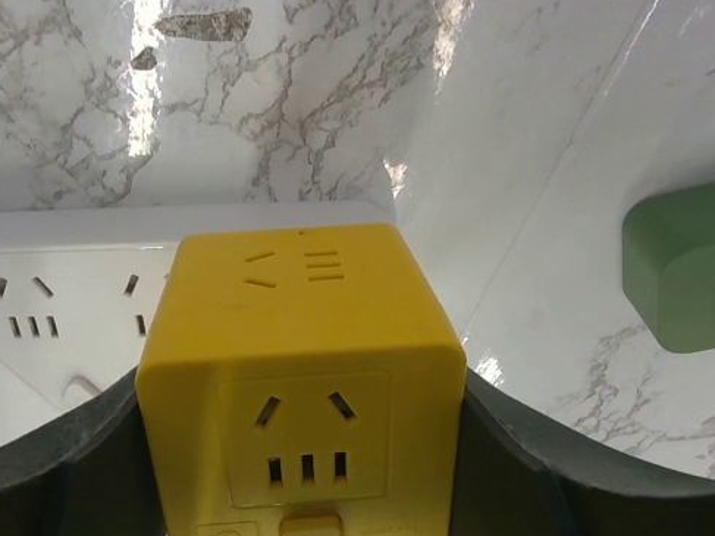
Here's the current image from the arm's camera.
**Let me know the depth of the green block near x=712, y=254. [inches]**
6.8 inches

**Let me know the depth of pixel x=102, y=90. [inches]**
6.5 inches

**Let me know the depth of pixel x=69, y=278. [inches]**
6.5 inches

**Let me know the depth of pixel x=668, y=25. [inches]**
6.4 inches

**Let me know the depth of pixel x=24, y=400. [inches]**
9.8 inches

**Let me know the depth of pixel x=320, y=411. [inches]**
4.0 inches

